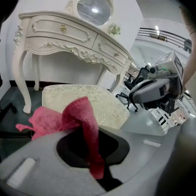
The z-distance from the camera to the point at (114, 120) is 18.9cm.
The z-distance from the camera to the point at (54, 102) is 12.9cm.
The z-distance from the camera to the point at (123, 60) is 46.7cm.
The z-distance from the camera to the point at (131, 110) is 127.9cm.
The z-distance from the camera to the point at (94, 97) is 22.3cm.
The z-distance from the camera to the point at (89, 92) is 23.9cm.
